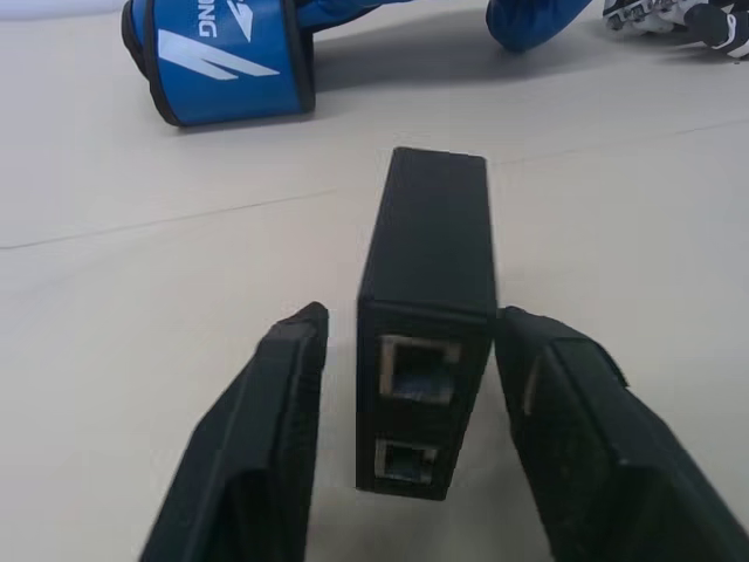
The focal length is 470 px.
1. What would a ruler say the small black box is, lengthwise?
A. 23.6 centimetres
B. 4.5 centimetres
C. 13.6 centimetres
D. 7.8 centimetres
D
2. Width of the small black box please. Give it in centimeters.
2.1 centimetres
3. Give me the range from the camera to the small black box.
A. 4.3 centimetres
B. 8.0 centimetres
B
